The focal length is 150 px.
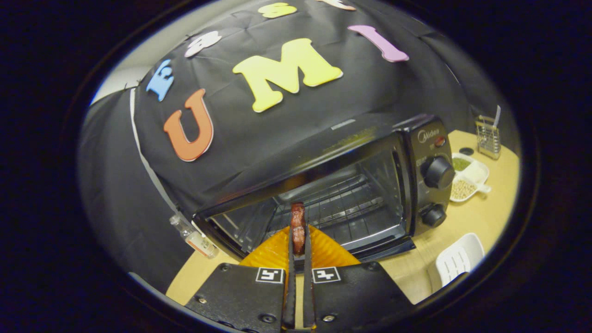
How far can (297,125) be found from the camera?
469 millimetres

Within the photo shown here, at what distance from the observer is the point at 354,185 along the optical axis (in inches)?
12.72

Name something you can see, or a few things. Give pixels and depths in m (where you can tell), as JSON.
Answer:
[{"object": "orange plate", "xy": [323, 252], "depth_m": 0.089}, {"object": "small bottle", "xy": [194, 237], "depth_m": 0.307}, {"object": "metal grater", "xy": [488, 138]}, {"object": "white slotted dish", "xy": [458, 263]}, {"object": "white divided dish", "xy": [476, 175]}, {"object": "black toaster oven", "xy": [356, 185], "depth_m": 0.322}]

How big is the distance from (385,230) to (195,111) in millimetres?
739

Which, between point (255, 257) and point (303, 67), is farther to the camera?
point (303, 67)

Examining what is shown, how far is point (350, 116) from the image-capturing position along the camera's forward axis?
443mm

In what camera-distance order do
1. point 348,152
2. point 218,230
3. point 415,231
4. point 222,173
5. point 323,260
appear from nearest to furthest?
1. point 323,260
2. point 348,152
3. point 415,231
4. point 218,230
5. point 222,173

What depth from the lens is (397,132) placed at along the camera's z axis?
0.103 meters

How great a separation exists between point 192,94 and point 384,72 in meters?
0.801

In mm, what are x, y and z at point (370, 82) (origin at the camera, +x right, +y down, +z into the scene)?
(250, -351, 397)

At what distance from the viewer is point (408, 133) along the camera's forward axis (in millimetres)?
98

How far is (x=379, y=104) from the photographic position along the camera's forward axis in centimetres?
41.9

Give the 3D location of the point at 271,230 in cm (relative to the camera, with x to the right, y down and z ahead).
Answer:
(-5.9, 14.5, 27.7)

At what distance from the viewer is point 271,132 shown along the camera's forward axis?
1.577 ft

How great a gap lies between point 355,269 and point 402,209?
0.137m

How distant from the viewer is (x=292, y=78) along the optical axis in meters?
0.425

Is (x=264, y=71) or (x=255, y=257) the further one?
(x=264, y=71)

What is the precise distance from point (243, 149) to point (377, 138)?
1.569 feet
